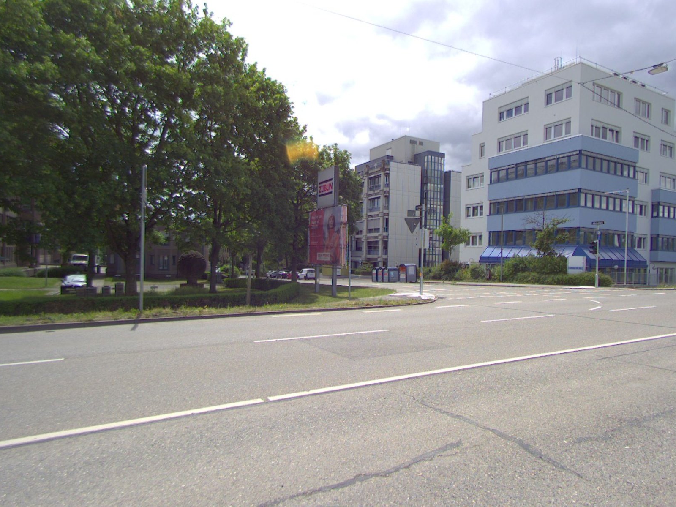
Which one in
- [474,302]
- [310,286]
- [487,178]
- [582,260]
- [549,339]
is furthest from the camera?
[487,178]

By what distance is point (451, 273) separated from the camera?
140 ft

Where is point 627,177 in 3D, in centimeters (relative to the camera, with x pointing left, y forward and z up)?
(-3140, 4533, 797)

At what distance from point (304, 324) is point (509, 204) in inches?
1941

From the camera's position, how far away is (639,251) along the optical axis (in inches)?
1907

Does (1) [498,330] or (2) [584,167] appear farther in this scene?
(2) [584,167]

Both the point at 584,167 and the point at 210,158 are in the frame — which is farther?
the point at 584,167

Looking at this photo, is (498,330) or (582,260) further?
(582,260)

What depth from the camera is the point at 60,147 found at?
16.1 m

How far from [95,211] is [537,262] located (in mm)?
31850

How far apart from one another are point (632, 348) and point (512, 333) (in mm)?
2022

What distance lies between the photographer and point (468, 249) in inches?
2148

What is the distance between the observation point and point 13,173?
13.6m

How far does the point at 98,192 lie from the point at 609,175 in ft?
155

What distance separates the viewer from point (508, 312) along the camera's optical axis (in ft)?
38.9

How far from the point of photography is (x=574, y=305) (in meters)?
13.9

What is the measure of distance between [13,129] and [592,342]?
711 inches

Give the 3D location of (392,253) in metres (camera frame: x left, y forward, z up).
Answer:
(-8.89, 68.04, 0.03)

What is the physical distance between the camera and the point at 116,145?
16.7m

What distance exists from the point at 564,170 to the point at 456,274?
1499cm

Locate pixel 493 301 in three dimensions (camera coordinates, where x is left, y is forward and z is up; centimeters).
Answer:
(-570, 1523, -169)

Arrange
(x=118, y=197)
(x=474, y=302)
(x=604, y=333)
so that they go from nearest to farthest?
(x=604, y=333) < (x=474, y=302) < (x=118, y=197)

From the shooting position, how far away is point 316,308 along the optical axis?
12.7 m
